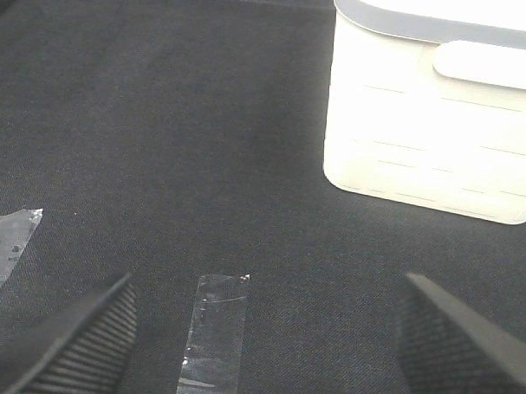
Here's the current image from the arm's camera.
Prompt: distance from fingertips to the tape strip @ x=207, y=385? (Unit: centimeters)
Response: 23.9

